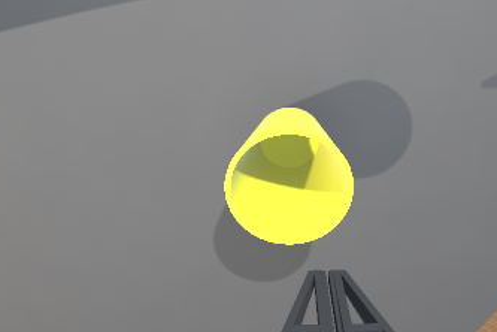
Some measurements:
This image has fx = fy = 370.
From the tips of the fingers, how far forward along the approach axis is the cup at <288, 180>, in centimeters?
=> Approximately 15.5 cm.
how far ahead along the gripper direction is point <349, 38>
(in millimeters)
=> Approximately 168 mm.
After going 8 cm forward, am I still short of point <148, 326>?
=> Yes.
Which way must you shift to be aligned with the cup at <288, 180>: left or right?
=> Left.
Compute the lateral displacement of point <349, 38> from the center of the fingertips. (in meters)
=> Right 0.031 m.
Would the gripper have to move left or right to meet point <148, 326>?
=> Left.
